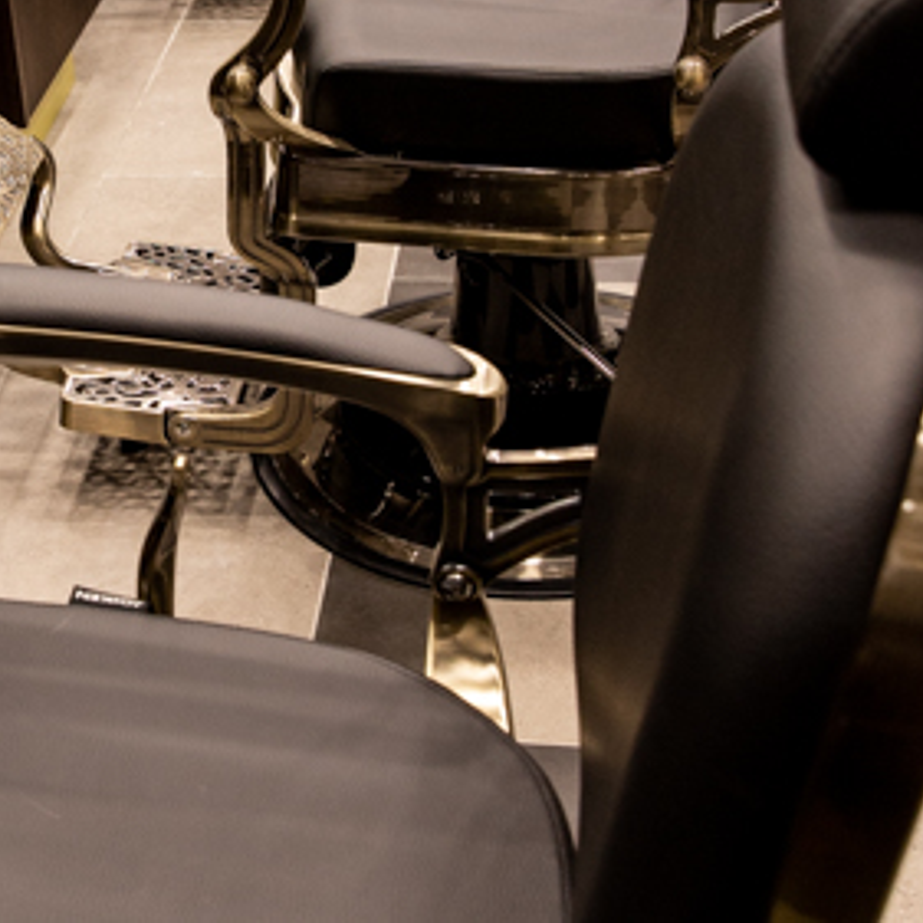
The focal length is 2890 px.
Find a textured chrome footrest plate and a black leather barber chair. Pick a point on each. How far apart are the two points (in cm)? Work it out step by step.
Textured chrome footrest plate: pixel (152, 385), depth: about 239.8 cm
Black leather barber chair: pixel (546, 34), depth: about 221.7 cm
Offset in the image plane: about 41.2 cm
Depth offset = 239.8 - 221.7 = 18.1 cm
Distance = sqrt(offset in the image plane^2 + depth offset^2) = sqrt(41.2^2 + 18.1^2) = 45.0 cm
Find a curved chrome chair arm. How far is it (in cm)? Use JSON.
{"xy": [67, 339], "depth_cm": 166.1}
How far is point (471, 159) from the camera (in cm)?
218.7
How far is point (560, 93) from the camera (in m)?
2.147
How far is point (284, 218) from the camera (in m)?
2.228
